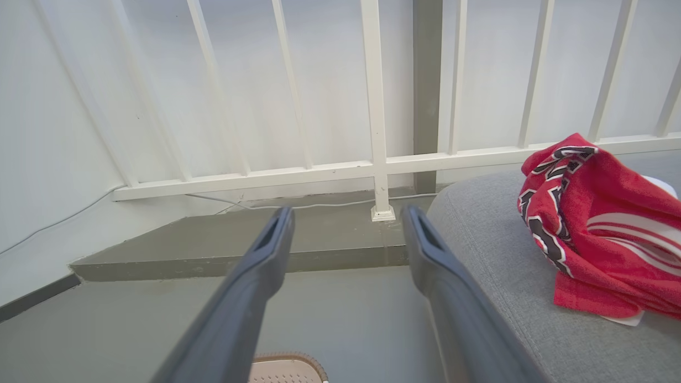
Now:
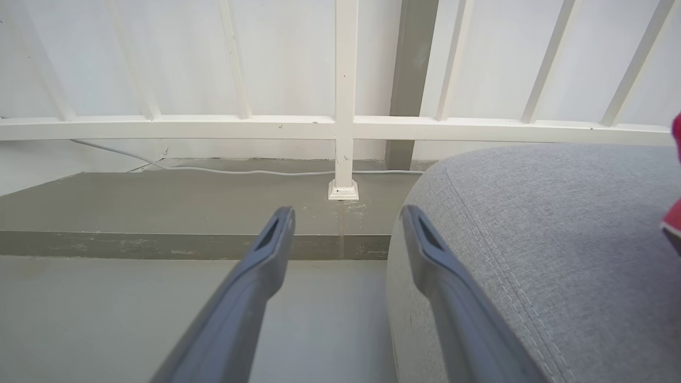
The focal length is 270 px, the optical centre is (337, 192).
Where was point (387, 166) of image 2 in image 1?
[416, 191]
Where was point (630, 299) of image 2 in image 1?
[523, 243]
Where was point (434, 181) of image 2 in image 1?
[440, 200]
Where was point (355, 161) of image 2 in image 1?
[390, 190]
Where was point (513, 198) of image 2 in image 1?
[480, 205]
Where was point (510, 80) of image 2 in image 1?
[510, 112]
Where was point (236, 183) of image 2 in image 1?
[300, 215]
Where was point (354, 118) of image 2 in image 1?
[386, 160]
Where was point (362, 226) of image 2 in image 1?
[400, 239]
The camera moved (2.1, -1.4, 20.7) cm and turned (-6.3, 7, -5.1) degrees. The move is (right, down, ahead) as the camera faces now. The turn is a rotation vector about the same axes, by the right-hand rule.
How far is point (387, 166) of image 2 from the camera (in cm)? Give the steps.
In image 1: (416, 191)
Lens distortion: small
Corrected for the turn = (416, 191) rotated by (6.3, -7, 5.1) degrees = (383, 167)
Disparity in x = 383 − 387 = -4 px, too small to triangulate
Depth ≈ 81.4 cm
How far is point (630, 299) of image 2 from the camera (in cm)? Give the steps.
In image 1: (523, 243)
Lens distortion: too large to triangulate
Depth ≈ 12.9 cm
